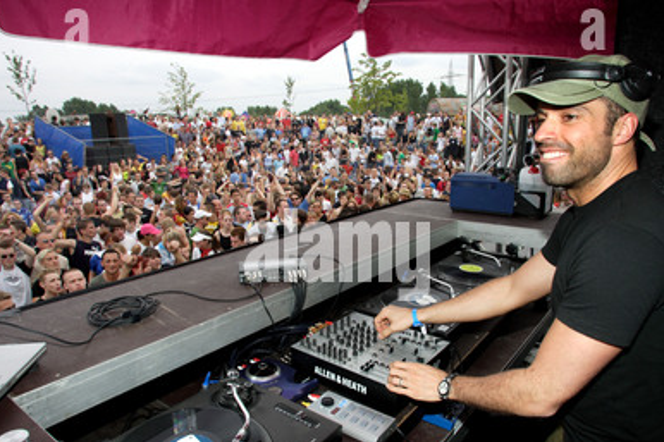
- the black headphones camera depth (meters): 1.011
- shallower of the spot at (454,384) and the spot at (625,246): spot at (625,246)
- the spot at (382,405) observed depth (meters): 1.176
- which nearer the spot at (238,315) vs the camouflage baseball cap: camouflage baseball cap
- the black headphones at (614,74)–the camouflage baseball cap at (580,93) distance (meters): 0.067
